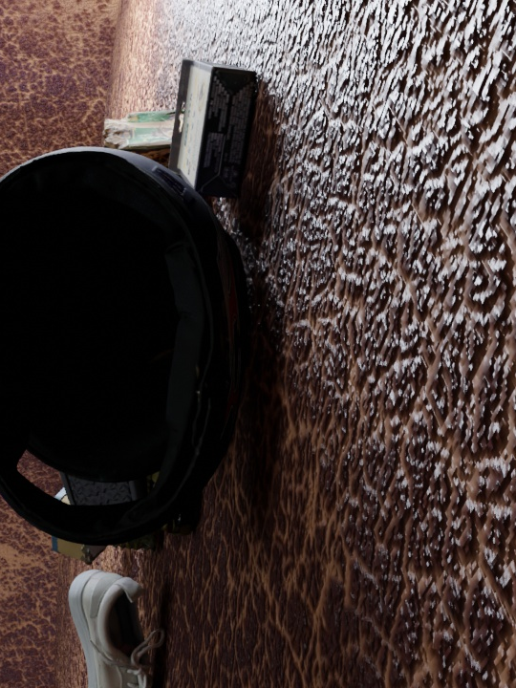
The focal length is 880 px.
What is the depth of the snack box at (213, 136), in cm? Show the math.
Edges: (221, 65), (201, 194)
True size ≈ 12.3 cm
Apparent size = √((221 − 201)² + (194 − 65)²) = 131 px
Depth = focal length × true size / apparent size = 880 × 12.3 / 131 = 82.6 cm
